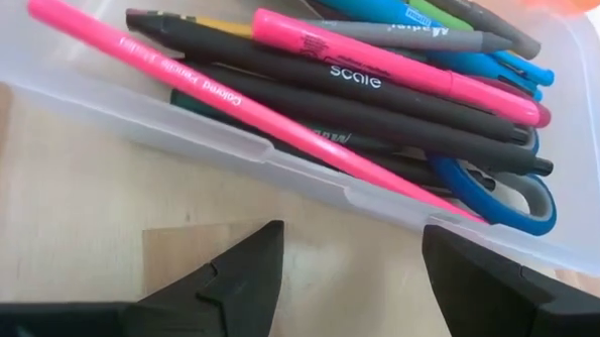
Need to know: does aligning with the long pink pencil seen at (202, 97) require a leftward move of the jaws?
Yes.

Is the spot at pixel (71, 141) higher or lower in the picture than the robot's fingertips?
Higher.

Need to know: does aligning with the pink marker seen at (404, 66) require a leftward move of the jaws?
No.

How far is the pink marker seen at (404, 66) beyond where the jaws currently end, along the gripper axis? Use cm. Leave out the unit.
1.7

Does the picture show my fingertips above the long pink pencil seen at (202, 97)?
No.

